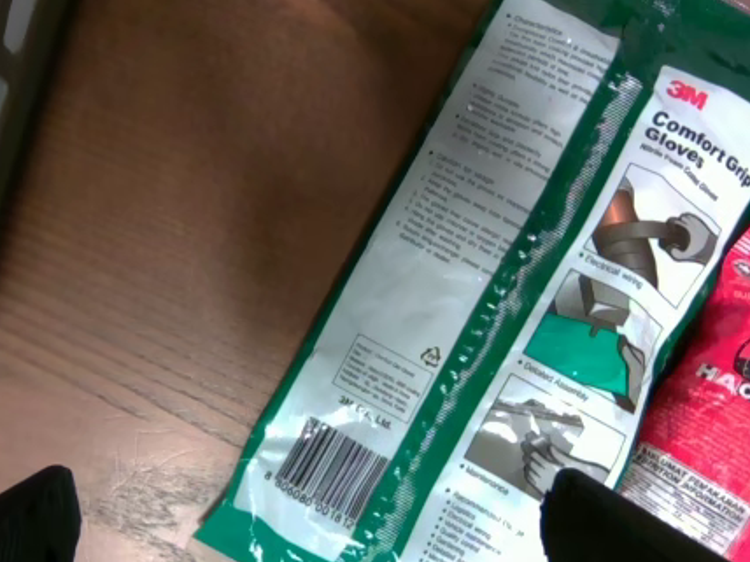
1. Determine if the end effector, advanced 100 mm along its pointing direction, would still be short of the green glove package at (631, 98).
Yes
2. Report the horizontal and vertical correction that brings the gripper in line with the green glove package. [millimeters] Number only. Use signs: + is right and down.
(130, -47)
